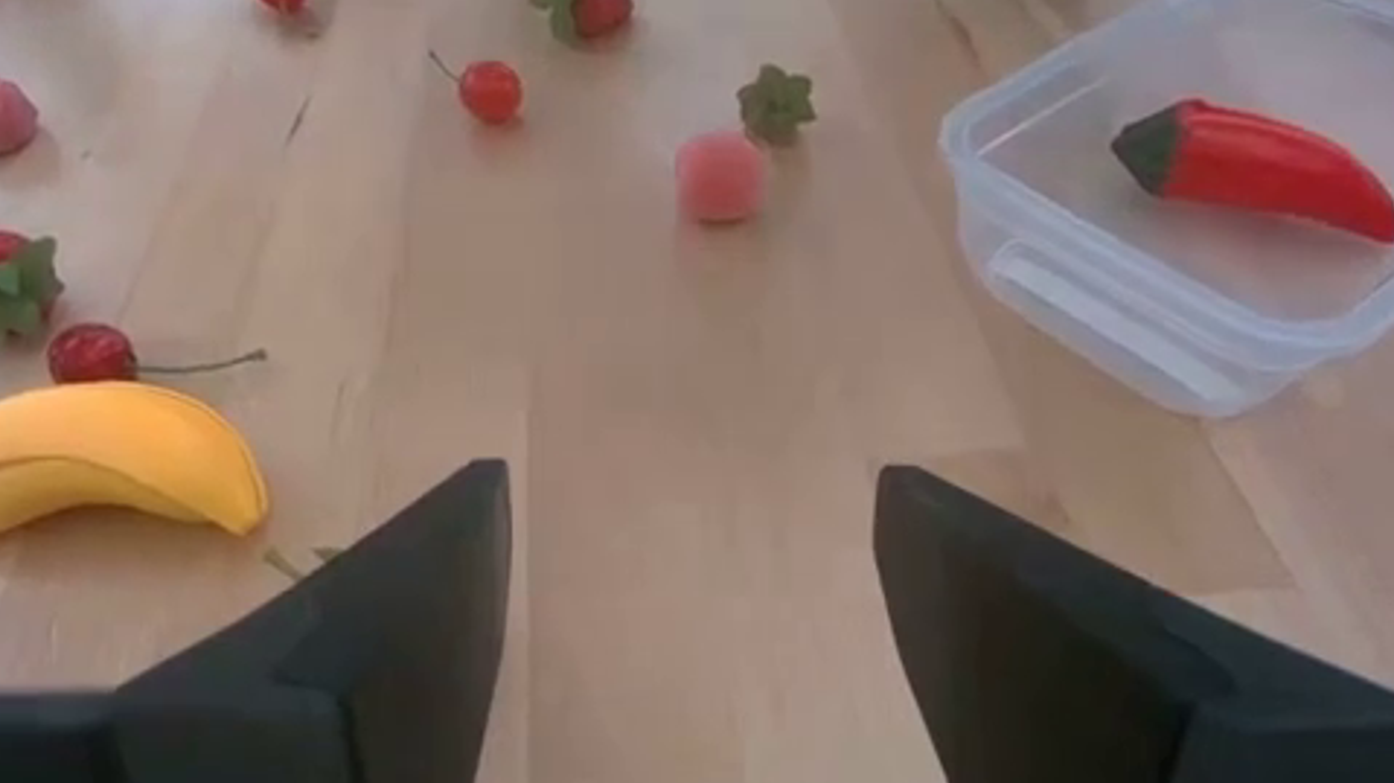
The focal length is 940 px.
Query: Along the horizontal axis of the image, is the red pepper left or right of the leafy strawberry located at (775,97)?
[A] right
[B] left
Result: A
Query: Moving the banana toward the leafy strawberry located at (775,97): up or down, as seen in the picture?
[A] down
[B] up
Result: B
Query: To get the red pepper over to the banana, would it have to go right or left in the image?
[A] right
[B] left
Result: B
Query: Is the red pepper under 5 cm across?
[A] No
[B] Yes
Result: B
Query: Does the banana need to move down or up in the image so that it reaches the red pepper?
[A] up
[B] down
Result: A
